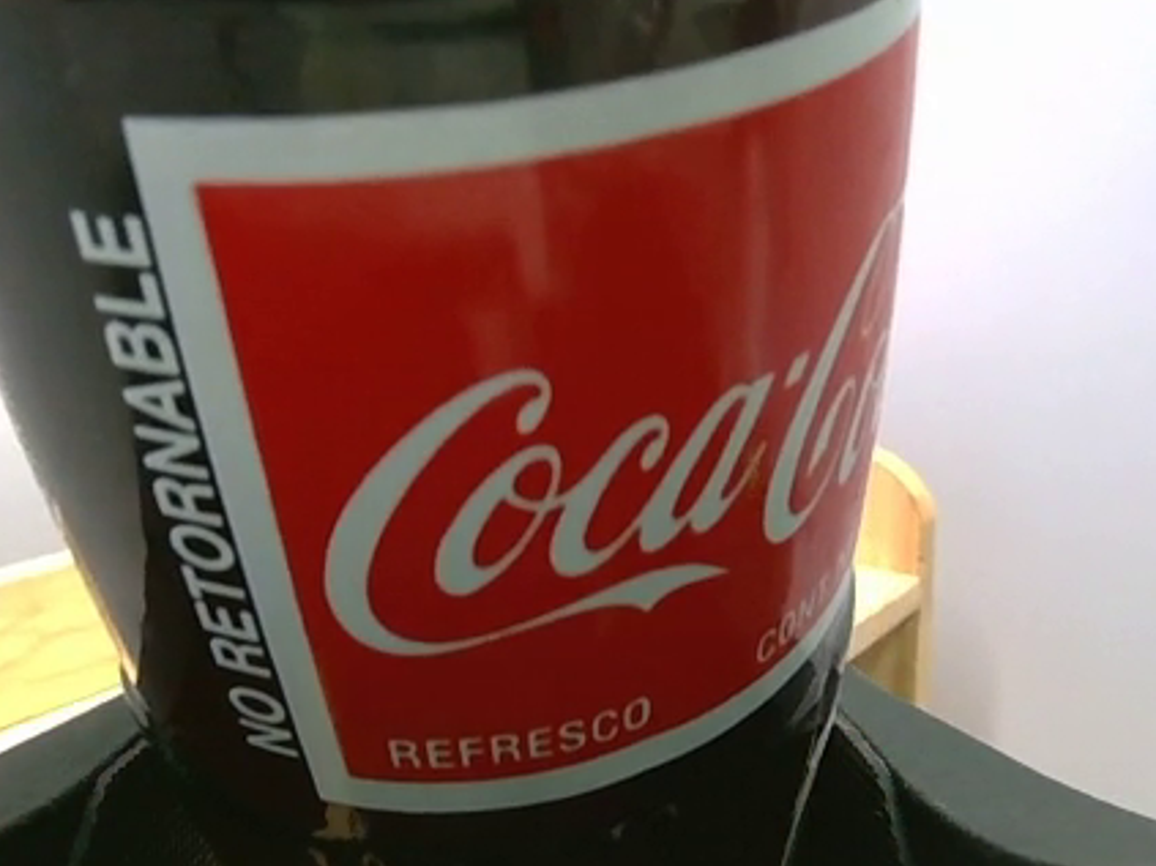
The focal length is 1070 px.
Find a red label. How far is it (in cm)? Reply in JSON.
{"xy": [534, 361], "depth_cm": 5.8}
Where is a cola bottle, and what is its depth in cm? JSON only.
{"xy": [419, 195], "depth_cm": 5.3}
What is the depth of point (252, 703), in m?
0.07
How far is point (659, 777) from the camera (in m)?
0.08
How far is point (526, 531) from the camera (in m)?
0.07
